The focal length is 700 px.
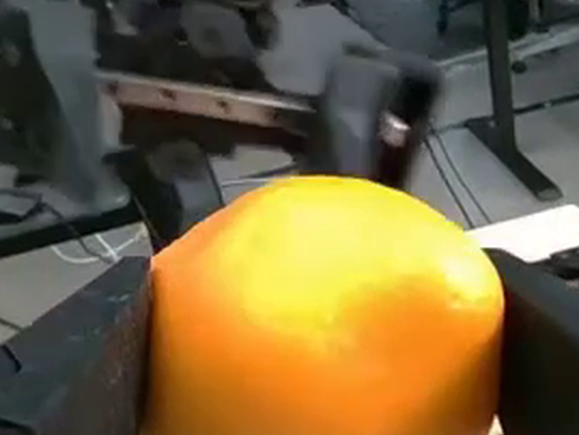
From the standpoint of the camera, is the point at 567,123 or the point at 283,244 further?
the point at 567,123

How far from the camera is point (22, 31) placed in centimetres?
19.4

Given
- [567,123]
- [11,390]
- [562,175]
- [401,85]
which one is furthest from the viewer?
[567,123]

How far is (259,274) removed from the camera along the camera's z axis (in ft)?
0.298

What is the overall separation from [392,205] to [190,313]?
0.032m

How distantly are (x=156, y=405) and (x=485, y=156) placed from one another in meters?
2.777

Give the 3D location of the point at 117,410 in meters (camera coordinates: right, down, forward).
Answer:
(-0.021, 0.023, 0.084)

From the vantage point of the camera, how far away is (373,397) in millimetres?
88

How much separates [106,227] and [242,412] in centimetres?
92.5

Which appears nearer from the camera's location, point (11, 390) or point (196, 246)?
point (11, 390)

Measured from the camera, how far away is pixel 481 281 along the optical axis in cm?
9.4

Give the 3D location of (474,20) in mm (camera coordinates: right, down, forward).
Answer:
(973, -1041, 3654)

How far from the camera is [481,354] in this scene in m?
0.093

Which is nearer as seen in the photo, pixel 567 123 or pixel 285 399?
pixel 285 399

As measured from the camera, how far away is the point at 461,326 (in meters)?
0.092

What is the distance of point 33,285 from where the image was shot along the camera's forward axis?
2407 millimetres

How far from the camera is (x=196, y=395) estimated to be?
0.090m

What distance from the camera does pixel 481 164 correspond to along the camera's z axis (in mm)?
2704

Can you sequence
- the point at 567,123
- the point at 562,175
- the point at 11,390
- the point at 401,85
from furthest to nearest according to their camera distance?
1. the point at 567,123
2. the point at 562,175
3. the point at 401,85
4. the point at 11,390

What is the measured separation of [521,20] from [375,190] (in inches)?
146.54

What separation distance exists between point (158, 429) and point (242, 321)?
1.9 centimetres

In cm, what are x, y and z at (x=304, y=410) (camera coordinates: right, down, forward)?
(0.2, 2.3, 8.7)

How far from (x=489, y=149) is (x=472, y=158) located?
96 mm
